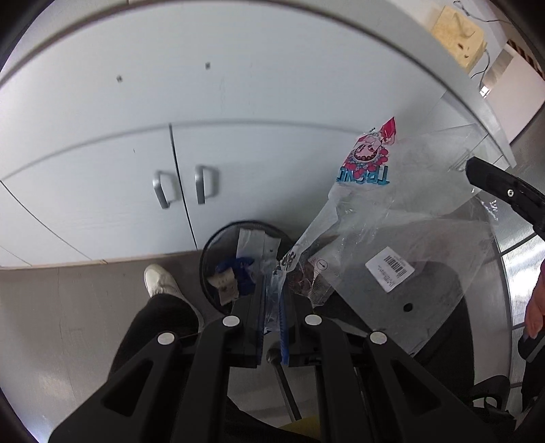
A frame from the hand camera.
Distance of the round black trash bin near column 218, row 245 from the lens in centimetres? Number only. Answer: 57
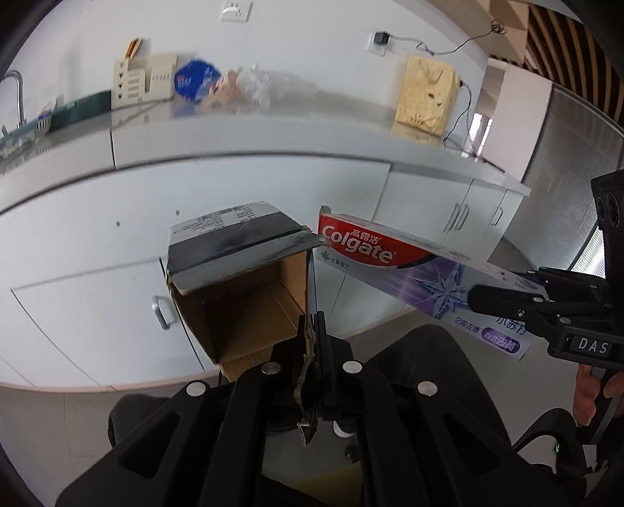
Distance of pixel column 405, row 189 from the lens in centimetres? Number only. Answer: 49
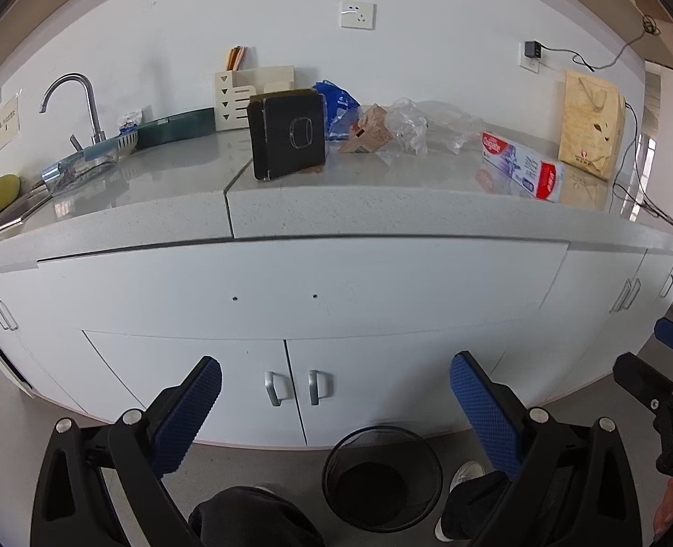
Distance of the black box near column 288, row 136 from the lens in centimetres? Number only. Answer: 25
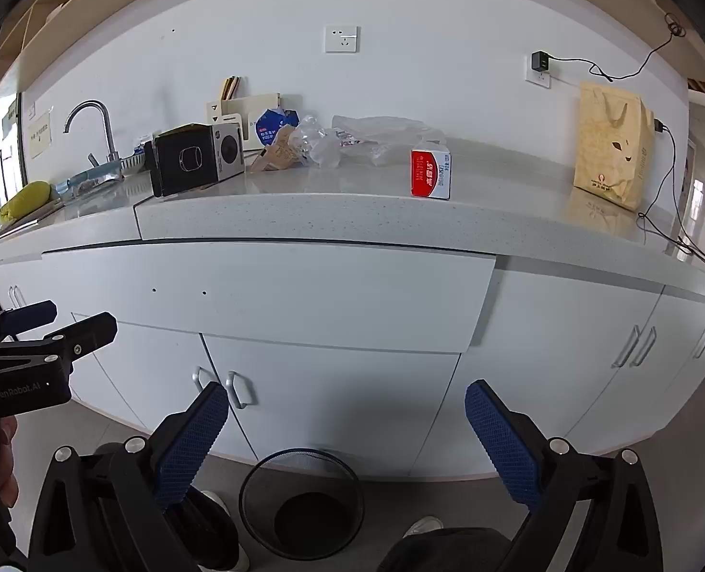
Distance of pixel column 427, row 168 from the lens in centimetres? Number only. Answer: 26
